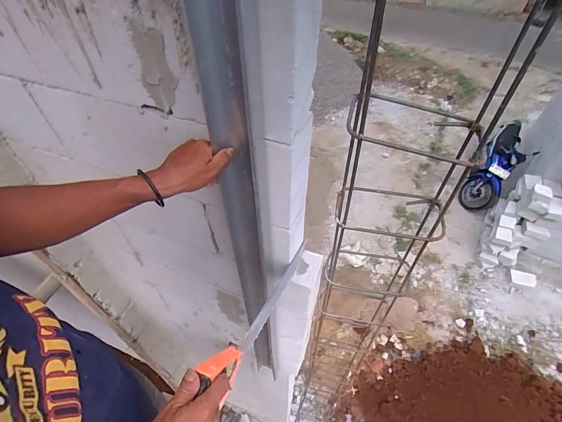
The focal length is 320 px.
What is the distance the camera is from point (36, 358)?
0.271 metres

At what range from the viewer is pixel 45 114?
2.164 feet

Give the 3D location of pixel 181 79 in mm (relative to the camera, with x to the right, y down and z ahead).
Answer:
(-140, -185, 451)

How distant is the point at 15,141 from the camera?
802 mm

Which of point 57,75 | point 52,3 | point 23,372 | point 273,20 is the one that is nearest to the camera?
point 23,372

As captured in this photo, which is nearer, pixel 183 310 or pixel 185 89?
pixel 185 89

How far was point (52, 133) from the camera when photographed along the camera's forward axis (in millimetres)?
707

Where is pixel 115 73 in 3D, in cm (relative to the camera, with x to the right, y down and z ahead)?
(-25.5, -21.1, 49.2)

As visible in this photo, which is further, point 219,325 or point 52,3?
point 219,325

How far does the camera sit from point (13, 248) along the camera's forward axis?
379 millimetres

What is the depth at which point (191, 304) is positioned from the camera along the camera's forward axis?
46.83 inches

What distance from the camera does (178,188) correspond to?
442 millimetres

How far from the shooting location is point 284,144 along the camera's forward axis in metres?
0.461

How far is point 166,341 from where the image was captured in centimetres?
187.7

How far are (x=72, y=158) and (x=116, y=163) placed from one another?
150 millimetres

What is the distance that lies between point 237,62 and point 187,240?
556mm

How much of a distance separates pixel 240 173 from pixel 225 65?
182 millimetres

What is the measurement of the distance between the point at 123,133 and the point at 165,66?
0.210 metres

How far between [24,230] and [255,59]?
340 mm

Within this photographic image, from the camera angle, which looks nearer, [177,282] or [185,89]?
[185,89]

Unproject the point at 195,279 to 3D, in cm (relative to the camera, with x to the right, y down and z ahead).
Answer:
(-26.6, 21.5, 100.2)

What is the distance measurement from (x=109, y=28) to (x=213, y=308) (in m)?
0.914

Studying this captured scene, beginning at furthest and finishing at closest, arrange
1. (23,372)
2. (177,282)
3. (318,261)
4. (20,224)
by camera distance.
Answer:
(177,282) > (318,261) > (20,224) > (23,372)
